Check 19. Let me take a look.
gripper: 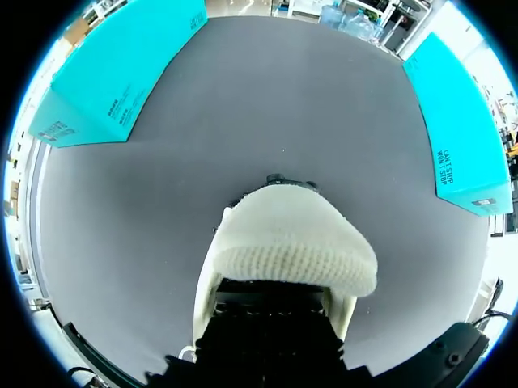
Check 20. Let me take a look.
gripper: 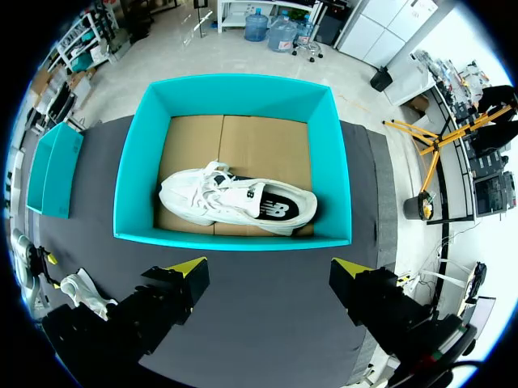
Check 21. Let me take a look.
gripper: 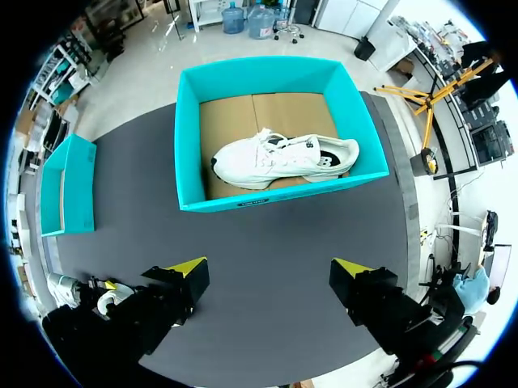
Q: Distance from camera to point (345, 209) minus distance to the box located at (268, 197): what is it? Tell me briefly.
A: Looks like 13.8 cm.
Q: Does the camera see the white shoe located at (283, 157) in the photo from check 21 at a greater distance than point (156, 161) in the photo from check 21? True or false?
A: False.
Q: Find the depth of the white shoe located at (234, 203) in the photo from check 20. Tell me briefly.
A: Roughly 24.5 cm.
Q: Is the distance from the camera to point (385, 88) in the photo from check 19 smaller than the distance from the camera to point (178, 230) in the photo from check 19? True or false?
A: False.
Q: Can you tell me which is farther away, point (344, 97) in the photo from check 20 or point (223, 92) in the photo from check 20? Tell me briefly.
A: That would be point (344, 97) in the photo from check 20.
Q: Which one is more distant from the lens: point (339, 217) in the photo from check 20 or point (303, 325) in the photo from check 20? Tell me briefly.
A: Point (303, 325) in the photo from check 20 lies farther out.
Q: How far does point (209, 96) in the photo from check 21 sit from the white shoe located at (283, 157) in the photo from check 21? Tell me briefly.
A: About 27.4 cm apart.
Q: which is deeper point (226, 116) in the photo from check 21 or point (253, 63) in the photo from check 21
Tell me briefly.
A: Point (226, 116) in the photo from check 21 sits farther back.
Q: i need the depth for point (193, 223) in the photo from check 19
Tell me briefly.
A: I'd say 14.1 cm.
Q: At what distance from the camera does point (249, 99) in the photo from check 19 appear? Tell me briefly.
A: 15.8 cm or so.
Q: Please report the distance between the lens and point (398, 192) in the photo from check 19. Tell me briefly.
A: Roughly 15.7 cm from the viewpoint.
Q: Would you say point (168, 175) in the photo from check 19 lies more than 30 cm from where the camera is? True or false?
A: False.
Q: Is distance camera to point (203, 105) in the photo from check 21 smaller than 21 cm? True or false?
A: False.
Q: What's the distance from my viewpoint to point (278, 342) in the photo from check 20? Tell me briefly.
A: Estimated at 31.2 cm.
